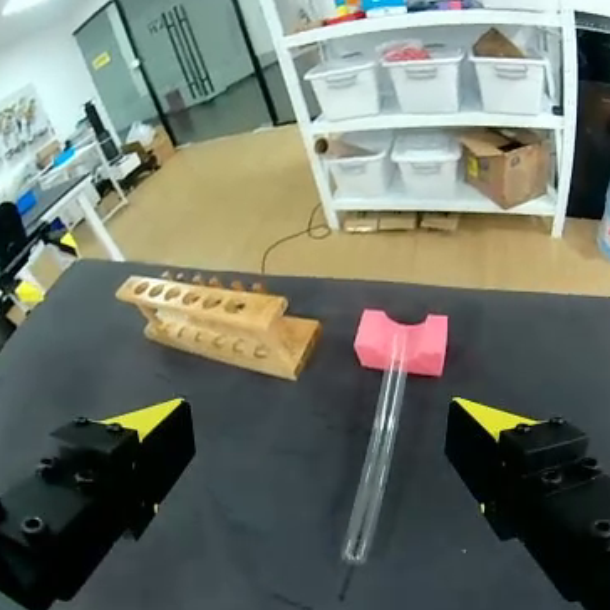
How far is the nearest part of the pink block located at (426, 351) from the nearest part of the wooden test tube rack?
5.5 centimeters
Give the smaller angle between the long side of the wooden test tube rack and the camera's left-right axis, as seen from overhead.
23 degrees
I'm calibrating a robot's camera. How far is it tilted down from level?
44 degrees
